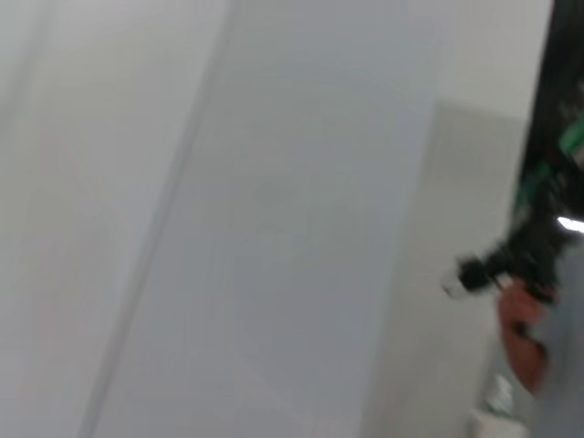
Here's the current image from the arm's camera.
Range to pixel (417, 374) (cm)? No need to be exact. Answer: 180 centimetres
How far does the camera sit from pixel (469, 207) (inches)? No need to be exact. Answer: 75 inches
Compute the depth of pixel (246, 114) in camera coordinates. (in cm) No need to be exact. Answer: 90 centimetres
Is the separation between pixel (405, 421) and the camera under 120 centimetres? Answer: no
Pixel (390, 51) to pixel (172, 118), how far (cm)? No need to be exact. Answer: 38 centimetres
